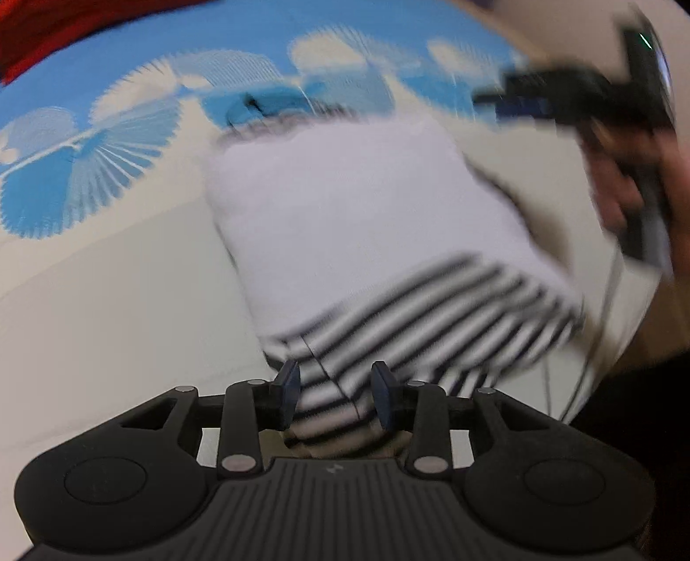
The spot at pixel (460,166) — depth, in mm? 258 mm
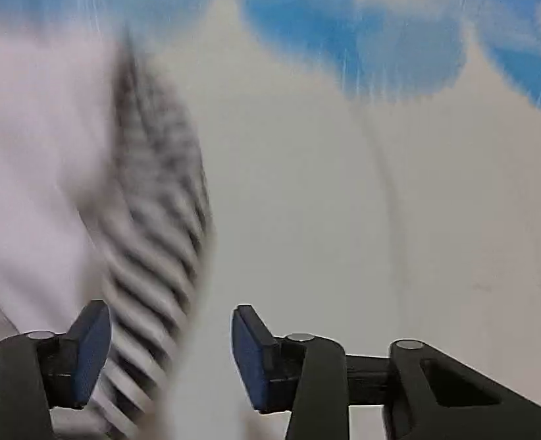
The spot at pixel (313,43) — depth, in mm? 463 mm
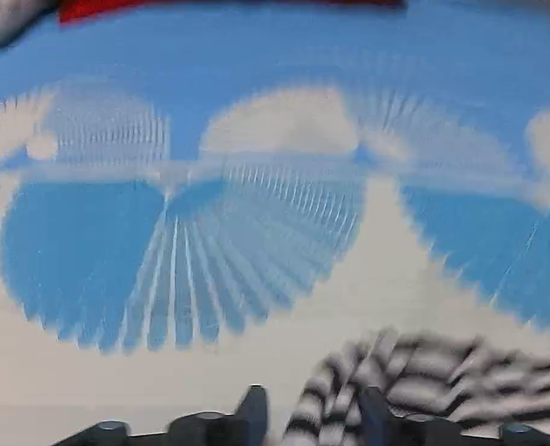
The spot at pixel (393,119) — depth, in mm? 417 mm
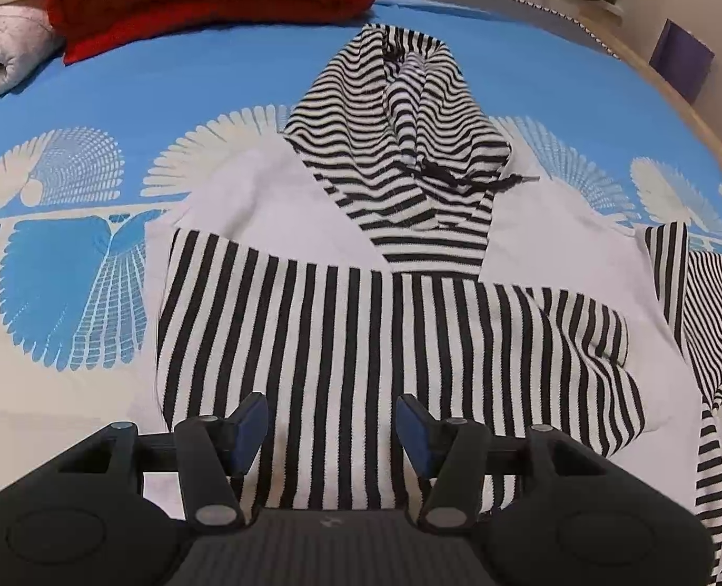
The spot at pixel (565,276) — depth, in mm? 323 mm
